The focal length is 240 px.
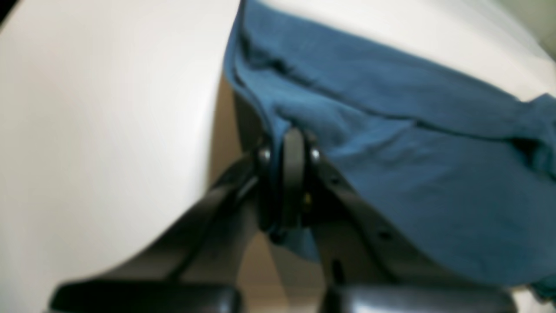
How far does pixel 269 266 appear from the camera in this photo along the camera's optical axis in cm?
21.3

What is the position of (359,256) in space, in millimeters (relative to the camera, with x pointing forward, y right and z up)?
(64, 21, -27)

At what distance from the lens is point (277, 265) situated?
0.705 feet

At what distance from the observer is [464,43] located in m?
0.386

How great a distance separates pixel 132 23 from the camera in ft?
0.788

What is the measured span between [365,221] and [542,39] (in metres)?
0.703

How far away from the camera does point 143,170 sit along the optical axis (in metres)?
0.209

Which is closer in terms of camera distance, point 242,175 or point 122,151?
point 242,175

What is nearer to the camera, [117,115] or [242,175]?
[242,175]

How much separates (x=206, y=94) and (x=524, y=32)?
2.051 feet

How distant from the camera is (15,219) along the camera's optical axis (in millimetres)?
176

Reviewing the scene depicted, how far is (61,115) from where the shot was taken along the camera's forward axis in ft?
0.664

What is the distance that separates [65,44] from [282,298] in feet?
1.013

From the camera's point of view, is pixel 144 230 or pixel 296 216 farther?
pixel 144 230

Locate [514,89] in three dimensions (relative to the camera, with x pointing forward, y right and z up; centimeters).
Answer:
(39.1, 39.1, 11.7)

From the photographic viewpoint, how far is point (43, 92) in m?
0.203

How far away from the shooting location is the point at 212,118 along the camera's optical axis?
9.36 inches

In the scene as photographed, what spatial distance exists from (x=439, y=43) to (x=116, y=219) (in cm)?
48.1

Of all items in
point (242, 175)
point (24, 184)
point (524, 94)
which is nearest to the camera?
point (242, 175)

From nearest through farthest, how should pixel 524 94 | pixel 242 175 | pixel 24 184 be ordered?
pixel 242 175 → pixel 24 184 → pixel 524 94

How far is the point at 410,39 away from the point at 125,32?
372mm

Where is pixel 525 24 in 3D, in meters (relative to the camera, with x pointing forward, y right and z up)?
(0.468, 0.494, 0.273)
